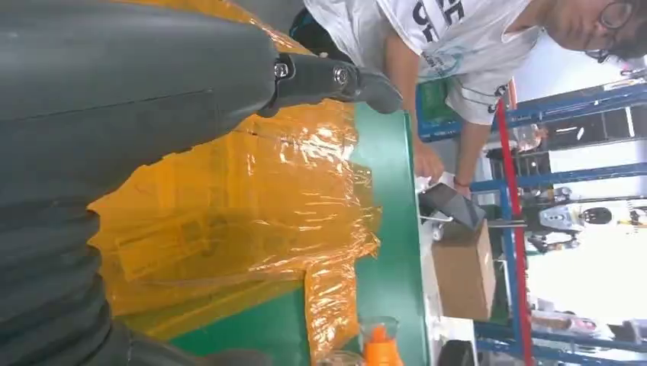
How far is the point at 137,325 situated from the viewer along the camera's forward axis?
0.218 meters

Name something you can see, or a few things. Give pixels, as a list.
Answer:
- sheet [252,207]

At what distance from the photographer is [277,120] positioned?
0.377 meters

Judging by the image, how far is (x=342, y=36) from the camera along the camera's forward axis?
2.621 ft
